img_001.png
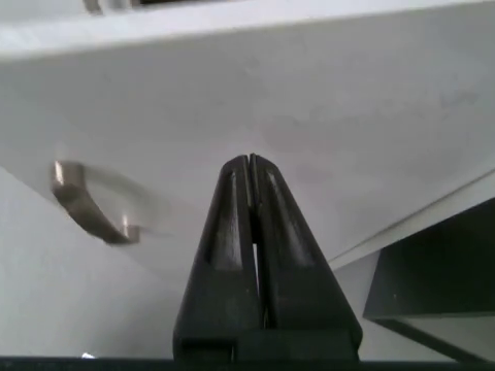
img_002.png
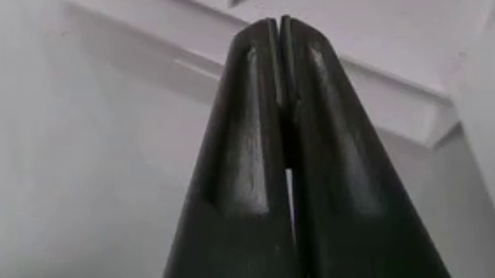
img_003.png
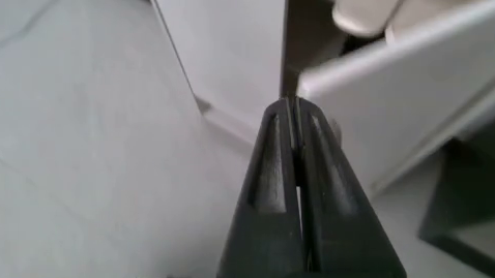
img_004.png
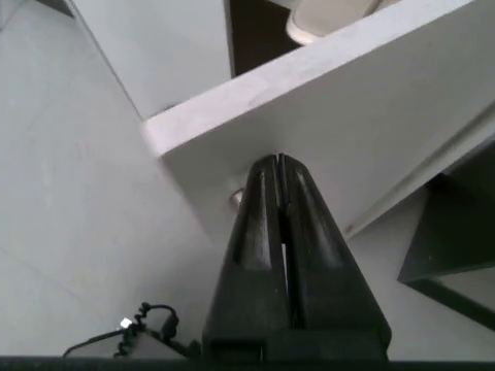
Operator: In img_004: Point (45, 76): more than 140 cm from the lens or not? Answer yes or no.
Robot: no
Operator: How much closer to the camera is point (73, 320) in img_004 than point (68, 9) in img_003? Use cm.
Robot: 41.7 cm
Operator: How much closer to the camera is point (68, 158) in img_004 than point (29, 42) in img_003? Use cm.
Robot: 27.8 cm
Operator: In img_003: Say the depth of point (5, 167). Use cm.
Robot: 108.8 cm
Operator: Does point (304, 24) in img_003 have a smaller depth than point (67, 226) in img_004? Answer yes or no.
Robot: yes
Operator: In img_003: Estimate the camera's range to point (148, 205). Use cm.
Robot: 98.1 cm
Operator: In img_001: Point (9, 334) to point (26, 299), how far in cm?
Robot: 8.8 cm
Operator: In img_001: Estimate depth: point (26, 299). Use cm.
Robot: 85.3 cm
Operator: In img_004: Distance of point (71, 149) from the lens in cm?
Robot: 98.5 cm
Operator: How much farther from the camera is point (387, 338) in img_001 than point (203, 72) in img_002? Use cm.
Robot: 15.8 cm
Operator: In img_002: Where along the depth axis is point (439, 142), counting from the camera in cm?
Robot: 71.9 cm
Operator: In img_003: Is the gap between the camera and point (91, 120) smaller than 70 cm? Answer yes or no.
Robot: no
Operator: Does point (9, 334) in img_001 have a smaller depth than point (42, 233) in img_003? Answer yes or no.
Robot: yes
